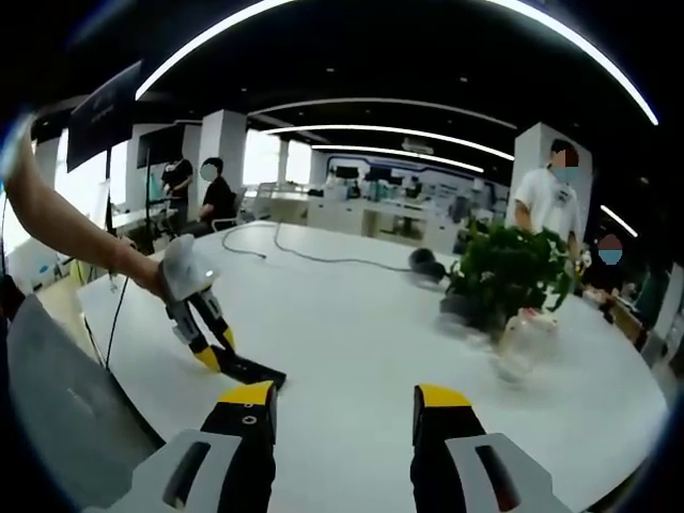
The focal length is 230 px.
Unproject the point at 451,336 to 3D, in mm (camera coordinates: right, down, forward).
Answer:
(245, 139, 449)

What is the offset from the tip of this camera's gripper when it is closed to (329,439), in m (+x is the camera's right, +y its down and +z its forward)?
(-0.027, 0.152, 0.099)

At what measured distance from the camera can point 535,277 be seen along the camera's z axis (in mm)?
375

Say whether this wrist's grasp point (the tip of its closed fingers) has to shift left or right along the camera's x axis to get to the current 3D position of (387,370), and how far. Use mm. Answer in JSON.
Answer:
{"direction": "right", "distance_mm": 65}

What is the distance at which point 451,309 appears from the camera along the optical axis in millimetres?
459

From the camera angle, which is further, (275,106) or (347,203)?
(275,106)

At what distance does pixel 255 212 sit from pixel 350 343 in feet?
9.394

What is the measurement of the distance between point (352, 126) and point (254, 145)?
2233 mm

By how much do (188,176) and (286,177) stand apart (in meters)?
3.375

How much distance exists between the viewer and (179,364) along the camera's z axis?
0.933 feet

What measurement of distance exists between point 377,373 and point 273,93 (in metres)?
4.144

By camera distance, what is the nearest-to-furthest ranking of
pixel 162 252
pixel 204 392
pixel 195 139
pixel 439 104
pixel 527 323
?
pixel 204 392 < pixel 527 323 < pixel 162 252 < pixel 439 104 < pixel 195 139

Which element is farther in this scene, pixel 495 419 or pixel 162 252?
pixel 162 252

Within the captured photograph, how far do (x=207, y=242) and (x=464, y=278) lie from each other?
1.010 meters

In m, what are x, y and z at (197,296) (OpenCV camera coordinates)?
(-0.222, 0.035, 0.294)

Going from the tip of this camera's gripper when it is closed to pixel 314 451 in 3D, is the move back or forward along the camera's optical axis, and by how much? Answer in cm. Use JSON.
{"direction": "forward", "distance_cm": 8.0}

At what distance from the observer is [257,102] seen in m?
2.957

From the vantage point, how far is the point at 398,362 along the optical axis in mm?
369

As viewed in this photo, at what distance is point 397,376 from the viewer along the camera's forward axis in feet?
1.115

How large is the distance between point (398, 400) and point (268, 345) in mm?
239

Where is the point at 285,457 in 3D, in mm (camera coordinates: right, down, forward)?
(-66, 216, 194)

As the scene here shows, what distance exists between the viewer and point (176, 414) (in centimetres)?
20.3

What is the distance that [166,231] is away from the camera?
5.680 ft

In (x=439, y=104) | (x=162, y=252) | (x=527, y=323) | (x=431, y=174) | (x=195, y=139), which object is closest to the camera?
(x=527, y=323)

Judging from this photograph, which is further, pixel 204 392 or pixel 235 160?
pixel 235 160

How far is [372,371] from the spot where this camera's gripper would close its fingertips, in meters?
0.248

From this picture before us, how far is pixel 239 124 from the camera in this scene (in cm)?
307.6
